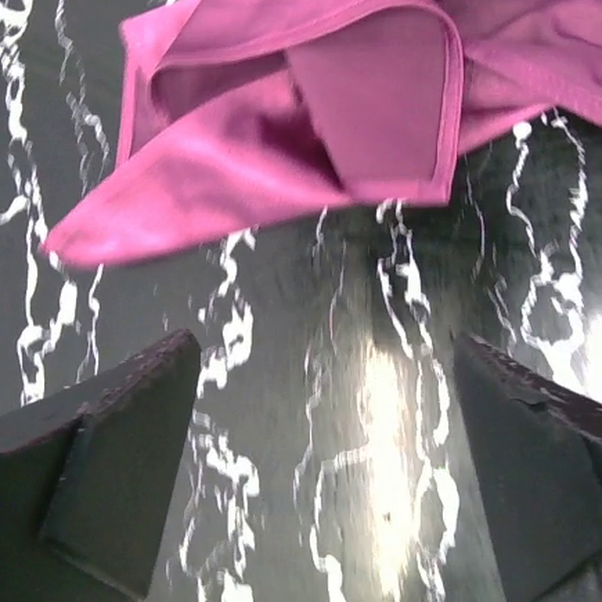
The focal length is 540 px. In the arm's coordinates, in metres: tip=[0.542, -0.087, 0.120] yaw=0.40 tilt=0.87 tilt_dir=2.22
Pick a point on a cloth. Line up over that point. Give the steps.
Cloth: at (330, 76)
Spot straight below the gripper: (391, 312)
Offset right in the image ≈ -0.021 m
Offset up in the image ≈ 0.098 m
Image right, in the arm's axes = (cos(yaw), sin(yaw)) = (cos(0.40), sin(0.40)) = (0.921, 0.389)
Image up, in the arm's axes = (-sin(yaw), cos(yaw)) = (-0.389, 0.921)
Move = offset right × image right + offset up × image up = -0.021 × (0.921, 0.389) + 0.098 × (-0.389, 0.921) = (-0.057, 0.082) m
Target = tip + move = (0.542, -0.087) + (-0.057, 0.082) = (0.485, -0.005) m
Length of the move = √((-0.057)² + 0.082²) = 0.100 m
Already lined up (within 0.02 m)? 0.100 ≥ 0.02, so no
